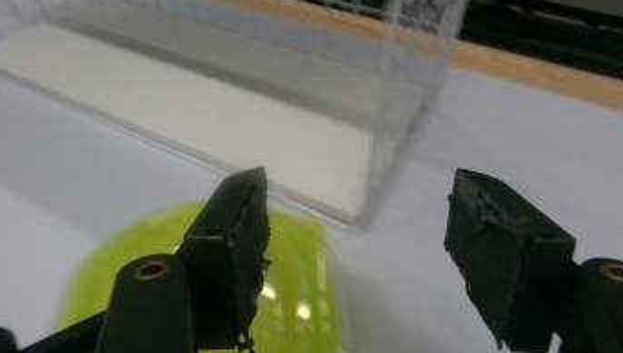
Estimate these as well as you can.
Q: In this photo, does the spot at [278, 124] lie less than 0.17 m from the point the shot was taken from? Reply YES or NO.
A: NO
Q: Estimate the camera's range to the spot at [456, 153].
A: That's 300 mm.
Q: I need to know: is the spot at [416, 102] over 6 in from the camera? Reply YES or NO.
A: YES
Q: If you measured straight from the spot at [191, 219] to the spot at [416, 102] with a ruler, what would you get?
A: roughly 212 mm
